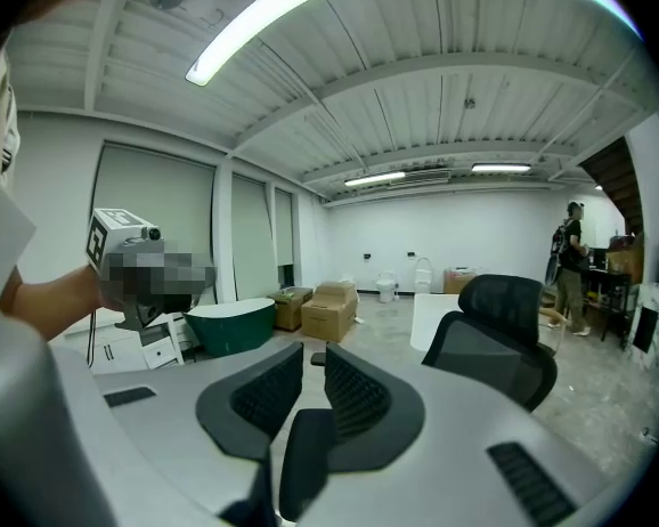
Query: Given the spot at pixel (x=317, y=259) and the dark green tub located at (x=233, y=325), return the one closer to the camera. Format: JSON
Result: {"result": "dark green tub located at (x=233, y=325)"}
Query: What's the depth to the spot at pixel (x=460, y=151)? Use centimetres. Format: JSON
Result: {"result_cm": 211.3}
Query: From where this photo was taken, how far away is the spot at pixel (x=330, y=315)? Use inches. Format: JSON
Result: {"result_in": 86.7}
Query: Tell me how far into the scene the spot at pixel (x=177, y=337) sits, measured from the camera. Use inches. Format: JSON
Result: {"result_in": 59.8}
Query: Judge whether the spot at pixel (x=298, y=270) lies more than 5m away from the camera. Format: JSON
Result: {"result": false}
